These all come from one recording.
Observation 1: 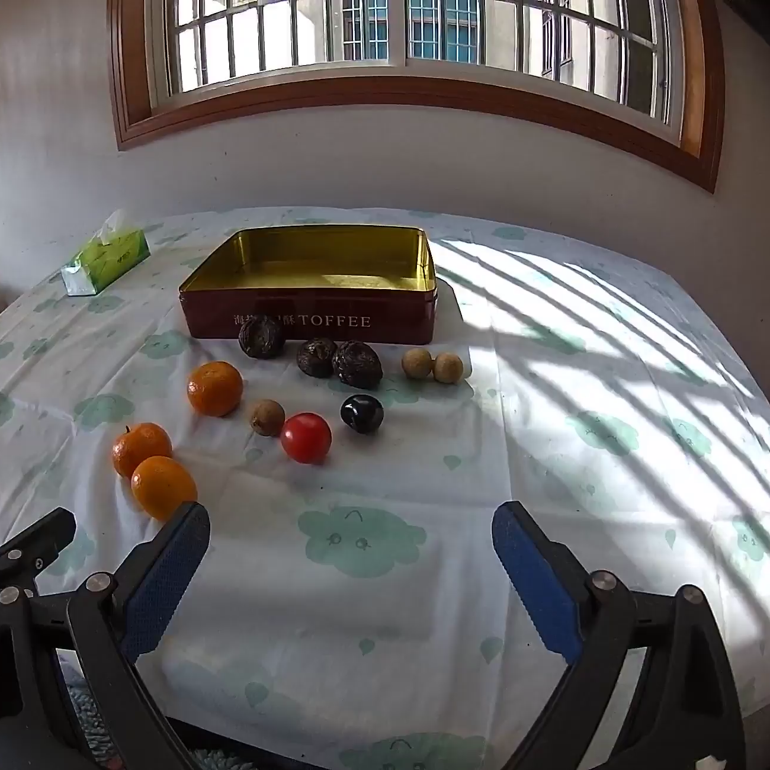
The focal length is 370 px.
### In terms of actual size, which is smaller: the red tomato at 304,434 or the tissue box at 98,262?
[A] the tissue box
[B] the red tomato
[B] the red tomato

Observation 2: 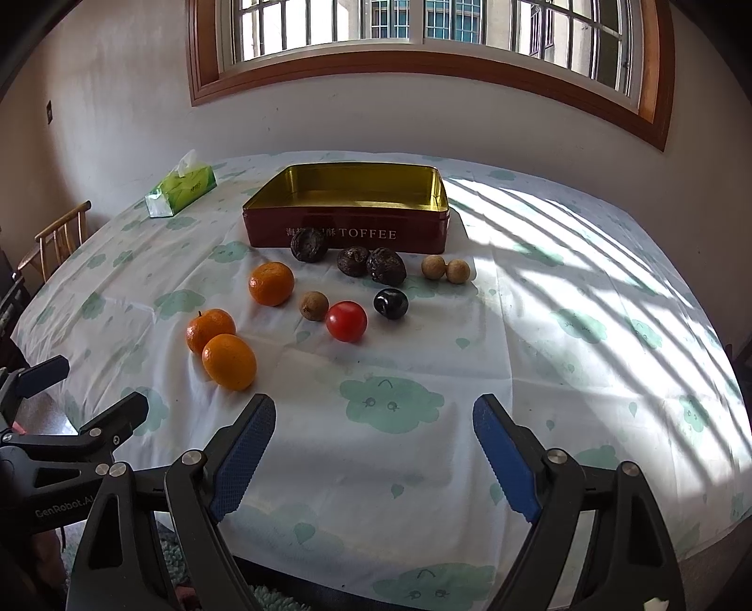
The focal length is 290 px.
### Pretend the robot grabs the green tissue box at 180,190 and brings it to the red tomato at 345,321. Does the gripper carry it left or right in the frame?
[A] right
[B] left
[A] right

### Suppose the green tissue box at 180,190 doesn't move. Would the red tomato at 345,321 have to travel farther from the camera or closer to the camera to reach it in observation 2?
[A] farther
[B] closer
[A] farther

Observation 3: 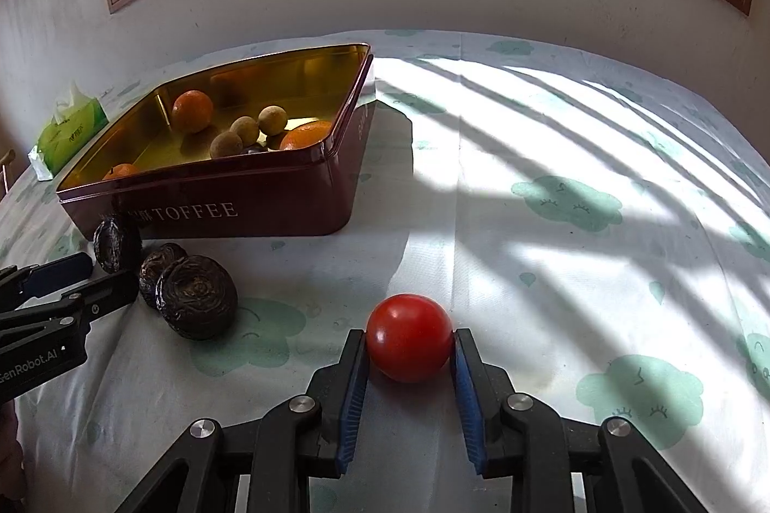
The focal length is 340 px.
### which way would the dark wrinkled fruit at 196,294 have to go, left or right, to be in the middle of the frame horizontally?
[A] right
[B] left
[A] right

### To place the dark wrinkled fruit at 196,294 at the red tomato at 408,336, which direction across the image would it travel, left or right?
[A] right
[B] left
[A] right

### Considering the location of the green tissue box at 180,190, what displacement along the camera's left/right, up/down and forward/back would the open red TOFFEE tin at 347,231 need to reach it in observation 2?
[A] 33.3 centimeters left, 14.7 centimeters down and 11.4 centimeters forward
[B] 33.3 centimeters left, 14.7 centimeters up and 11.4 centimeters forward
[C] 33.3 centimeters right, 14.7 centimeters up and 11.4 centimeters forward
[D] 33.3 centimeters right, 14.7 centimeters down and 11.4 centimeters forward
[B] 33.3 centimeters left, 14.7 centimeters up and 11.4 centimeters forward

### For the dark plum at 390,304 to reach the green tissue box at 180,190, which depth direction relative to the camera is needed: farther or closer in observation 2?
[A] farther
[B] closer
[A] farther

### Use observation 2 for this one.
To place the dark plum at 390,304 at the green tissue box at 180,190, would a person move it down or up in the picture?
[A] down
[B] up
[B] up

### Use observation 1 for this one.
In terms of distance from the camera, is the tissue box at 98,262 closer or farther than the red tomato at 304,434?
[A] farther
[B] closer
[A] farther

